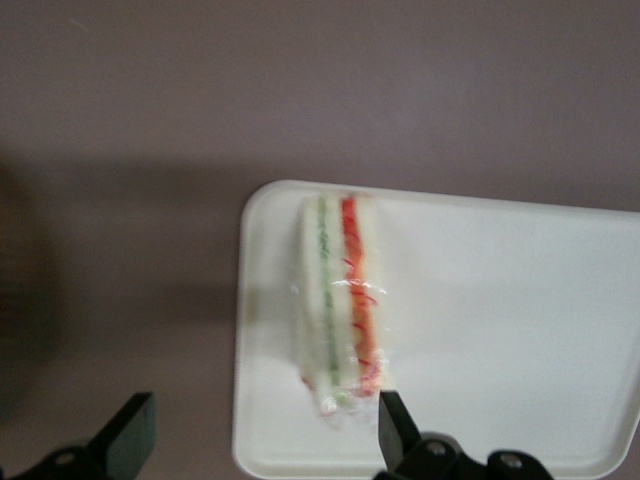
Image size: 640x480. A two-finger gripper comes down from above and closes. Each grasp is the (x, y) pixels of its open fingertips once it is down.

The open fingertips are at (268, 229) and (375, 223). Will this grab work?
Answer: No

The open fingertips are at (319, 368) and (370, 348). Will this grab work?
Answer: No

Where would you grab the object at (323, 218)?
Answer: [[283, 352], [397, 341]]

